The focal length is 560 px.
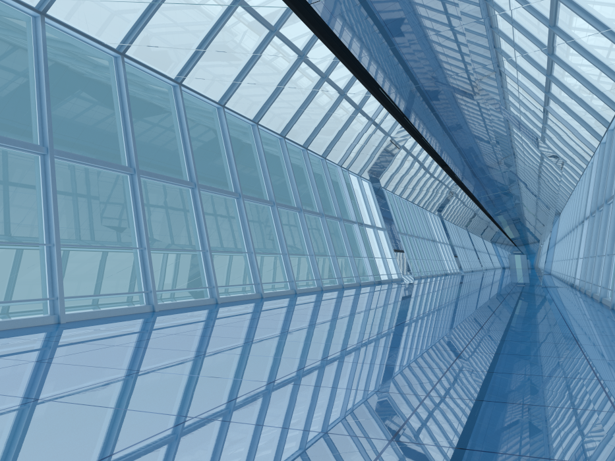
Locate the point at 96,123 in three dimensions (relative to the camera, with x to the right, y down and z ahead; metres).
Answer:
(-17.81, -8.72, 46.58)

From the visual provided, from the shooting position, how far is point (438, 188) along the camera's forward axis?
966 inches

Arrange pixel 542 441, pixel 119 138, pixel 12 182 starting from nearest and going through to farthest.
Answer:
1. pixel 542 441
2. pixel 119 138
3. pixel 12 182

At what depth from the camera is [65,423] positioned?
3100 millimetres

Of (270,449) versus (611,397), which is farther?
(611,397)

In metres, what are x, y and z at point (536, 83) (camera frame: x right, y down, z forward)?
(4.49, -2.78, 10.59)

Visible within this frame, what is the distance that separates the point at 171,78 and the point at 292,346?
7.63 meters

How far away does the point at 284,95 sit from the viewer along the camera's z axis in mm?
11237

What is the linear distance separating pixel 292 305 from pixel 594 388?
23.8 ft

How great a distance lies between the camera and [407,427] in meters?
3.09

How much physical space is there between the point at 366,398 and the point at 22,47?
184ft

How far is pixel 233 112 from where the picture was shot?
14.5 m

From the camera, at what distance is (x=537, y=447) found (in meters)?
2.80

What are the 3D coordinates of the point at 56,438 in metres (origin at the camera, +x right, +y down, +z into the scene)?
(-1.11, 0.88, 2.85)

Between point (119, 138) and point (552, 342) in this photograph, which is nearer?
point (552, 342)

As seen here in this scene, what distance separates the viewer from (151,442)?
2.82 m

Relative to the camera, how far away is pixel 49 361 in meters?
4.84

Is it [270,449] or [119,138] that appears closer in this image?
[270,449]

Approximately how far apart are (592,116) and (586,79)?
383cm

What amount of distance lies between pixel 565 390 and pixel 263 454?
7.25 feet

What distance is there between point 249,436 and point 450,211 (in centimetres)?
3713

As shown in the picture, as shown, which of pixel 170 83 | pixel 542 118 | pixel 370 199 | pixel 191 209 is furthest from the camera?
pixel 191 209

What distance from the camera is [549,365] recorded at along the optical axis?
193 inches
